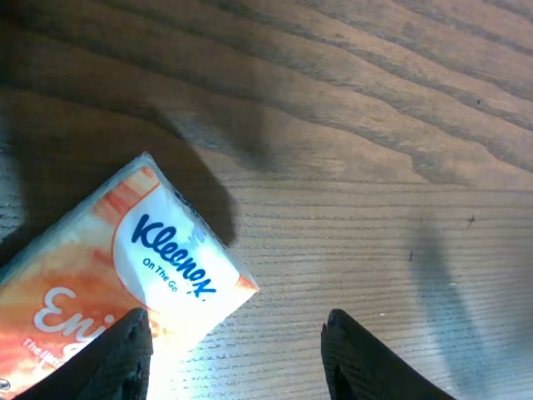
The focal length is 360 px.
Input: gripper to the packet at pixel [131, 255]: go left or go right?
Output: Left for the packet at pixel [131, 255].
